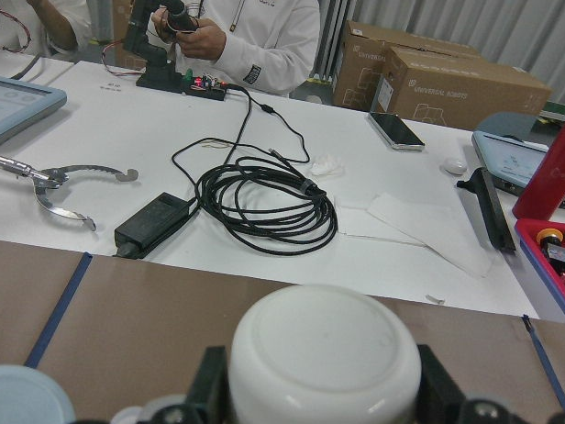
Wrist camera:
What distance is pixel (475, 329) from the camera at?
about 44.8 centimeters
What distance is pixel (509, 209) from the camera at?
about 78.4 centimeters
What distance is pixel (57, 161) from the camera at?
about 68.4 centimeters
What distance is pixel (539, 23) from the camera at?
about 289.8 centimeters
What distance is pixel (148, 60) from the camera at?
about 93.9 centimeters
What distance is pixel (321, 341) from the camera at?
about 13.0 centimeters
